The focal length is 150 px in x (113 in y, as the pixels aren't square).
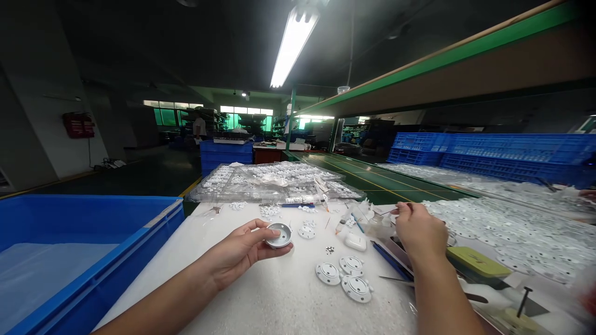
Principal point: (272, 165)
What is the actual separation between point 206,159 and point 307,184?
1.77 m

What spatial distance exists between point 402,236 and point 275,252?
225 millimetres

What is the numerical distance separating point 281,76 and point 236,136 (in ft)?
2.99

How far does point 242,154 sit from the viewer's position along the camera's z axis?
1978mm

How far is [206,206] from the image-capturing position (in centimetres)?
50.2

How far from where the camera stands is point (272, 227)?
0.785ft

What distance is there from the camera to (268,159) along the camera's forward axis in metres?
2.03

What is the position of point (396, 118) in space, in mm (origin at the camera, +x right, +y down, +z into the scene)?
(6816, -3447, 8021)

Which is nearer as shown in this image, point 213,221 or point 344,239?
point 344,239

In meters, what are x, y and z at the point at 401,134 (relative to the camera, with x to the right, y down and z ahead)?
(1.501, -0.474, 1.701)

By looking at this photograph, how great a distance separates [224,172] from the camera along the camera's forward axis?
0.79 meters

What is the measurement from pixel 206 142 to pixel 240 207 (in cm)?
158.8

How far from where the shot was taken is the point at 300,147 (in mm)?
2051

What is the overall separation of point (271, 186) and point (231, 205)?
179 mm

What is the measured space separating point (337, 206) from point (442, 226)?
0.29m

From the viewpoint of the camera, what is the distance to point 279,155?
2.10 m

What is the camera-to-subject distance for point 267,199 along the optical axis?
0.50 m

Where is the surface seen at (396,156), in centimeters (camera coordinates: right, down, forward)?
(144.5, -14.1, 169.8)

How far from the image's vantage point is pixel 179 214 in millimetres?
427
